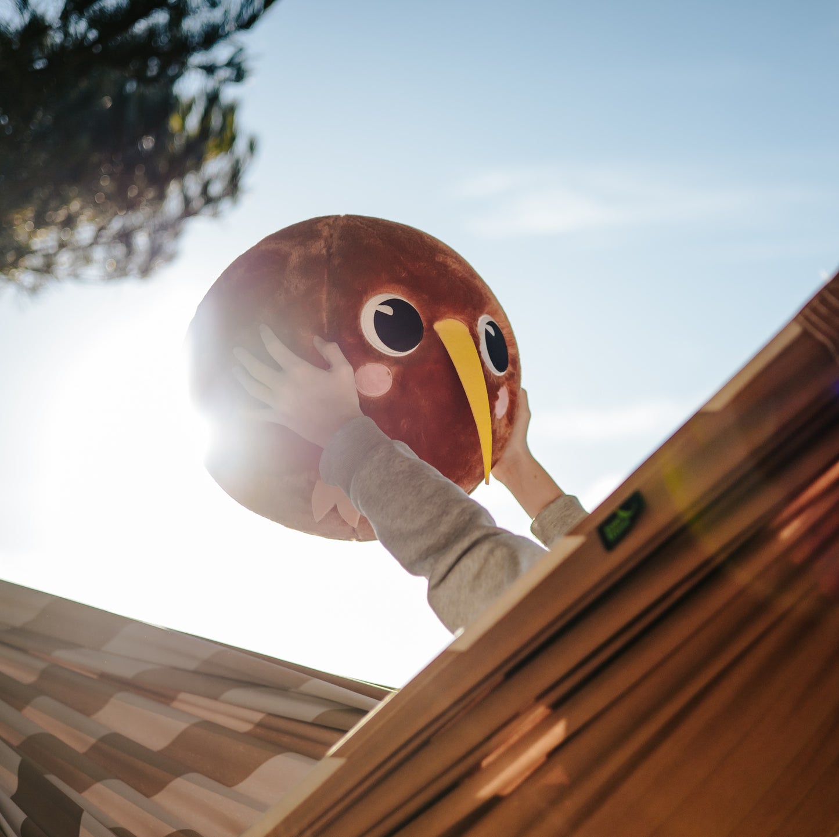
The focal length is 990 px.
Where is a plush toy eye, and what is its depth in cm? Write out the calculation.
Pixel: (392, 324)
Edges: (367, 300), (414, 348)
Span in pixels = sqrt((414 - 367)^2 + (348 - 300)^2) = 67 px
Physical span: about 7.1 cm
Distance from the camera = focal length * physical span / span in pixels = 990 * 7.1 / 67 = 104.9 cm
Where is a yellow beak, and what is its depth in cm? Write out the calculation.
Pixel: (469, 382)
Edges: (452, 320), (488, 484)
Span in pixels = sqrt((488 - 452)^2 + (484 - 320)^2) = 168 px
Physical span: about 18.3 cm
Distance from the camera = focal length * physical span / span in pixels = 990 * 18.3 / 168 = 107.8 cm
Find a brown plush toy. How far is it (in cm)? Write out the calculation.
Pixel: (386, 344)
Edges: (194, 394), (509, 326)
Span in pixels = sqrt((509 - 194)^2 + (394 - 326)^2) = 322 px
Physical span: about 34.9 cm
Distance from the camera = focal length * physical span / span in pixels = 990 * 34.9 / 322 = 107.3 cm
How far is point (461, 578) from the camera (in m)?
0.835
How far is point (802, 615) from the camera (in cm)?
71.4
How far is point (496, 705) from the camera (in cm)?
72.0
